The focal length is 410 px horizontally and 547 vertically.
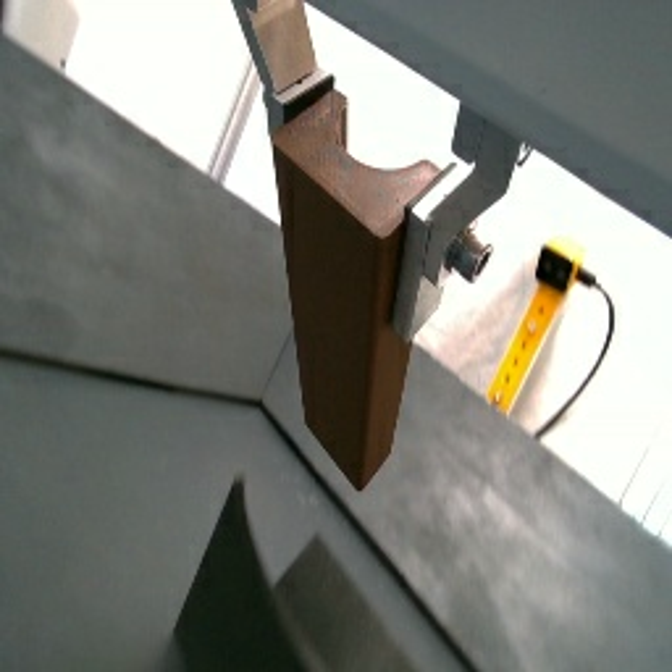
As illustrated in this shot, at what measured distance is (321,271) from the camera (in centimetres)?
13.8

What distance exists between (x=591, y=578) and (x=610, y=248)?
12.76 inches

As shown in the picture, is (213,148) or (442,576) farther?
(213,148)

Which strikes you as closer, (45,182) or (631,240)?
(45,182)

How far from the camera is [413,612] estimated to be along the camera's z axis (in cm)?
36.4

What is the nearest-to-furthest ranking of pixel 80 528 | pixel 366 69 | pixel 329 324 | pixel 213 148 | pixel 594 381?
pixel 329 324
pixel 80 528
pixel 594 381
pixel 366 69
pixel 213 148

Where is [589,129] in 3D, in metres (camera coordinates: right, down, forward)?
(0.039, -0.024, 0.061)

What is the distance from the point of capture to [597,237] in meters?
0.538

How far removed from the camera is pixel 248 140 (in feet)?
3.309

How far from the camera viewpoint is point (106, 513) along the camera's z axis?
254 mm

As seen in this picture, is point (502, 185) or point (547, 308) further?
point (547, 308)

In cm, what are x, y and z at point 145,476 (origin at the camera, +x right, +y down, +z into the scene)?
(-13.5, 7.6, 30.2)

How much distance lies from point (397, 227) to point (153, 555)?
8.85 inches

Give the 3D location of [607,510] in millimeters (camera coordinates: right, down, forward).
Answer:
(277, 127, 403)

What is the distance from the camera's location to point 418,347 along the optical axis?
0.548 metres

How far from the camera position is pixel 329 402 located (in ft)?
0.610

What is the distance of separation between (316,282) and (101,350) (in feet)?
0.974

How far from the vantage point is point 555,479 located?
427 mm

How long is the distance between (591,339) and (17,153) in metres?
0.644

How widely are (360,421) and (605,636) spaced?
0.324 m

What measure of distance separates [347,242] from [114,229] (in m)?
0.350

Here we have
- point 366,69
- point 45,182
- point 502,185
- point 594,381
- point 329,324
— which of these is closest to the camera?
point 502,185

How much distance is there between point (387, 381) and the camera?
0.523 ft
